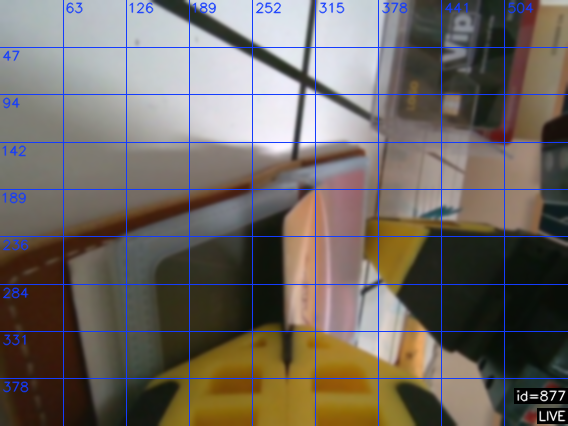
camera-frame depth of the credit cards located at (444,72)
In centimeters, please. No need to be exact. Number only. 18
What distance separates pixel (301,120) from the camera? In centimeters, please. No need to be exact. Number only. 13
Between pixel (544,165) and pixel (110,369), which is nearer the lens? pixel (110,369)
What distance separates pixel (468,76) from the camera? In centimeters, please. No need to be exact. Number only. 18
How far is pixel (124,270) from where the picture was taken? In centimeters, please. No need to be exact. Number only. 6
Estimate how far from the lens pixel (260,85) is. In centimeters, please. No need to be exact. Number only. 10
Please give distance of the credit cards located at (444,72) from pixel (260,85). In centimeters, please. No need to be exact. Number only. 13
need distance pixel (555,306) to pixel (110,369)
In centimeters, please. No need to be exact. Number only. 16
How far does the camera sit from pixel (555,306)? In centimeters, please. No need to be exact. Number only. 14
